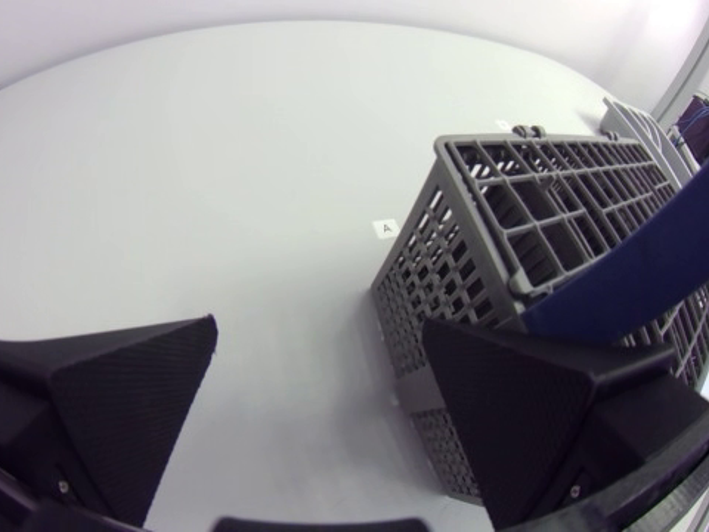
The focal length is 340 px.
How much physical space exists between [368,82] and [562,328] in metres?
0.336

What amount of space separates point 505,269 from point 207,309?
0.159 m

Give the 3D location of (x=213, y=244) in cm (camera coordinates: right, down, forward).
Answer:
(-9.0, -1.3, 20.1)

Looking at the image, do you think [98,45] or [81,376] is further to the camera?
[98,45]

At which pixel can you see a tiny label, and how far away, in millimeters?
(381, 229), 233 millimeters

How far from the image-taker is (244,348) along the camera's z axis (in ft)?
0.577

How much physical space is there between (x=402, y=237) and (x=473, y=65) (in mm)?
419

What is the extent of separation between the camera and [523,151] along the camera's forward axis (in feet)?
0.397

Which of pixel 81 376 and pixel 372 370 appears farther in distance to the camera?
pixel 372 370

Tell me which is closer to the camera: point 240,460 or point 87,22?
point 240,460

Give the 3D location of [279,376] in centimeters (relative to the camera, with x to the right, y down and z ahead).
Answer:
(-4.0, 6.1, 17.4)

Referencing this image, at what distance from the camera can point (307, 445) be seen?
159mm

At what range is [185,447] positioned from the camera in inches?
5.60

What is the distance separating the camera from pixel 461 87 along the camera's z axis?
1.199 ft

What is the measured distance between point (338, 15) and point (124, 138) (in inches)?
14.98

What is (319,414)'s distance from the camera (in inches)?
6.62

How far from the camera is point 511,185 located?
0.110m

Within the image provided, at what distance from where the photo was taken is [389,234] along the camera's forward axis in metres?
0.232
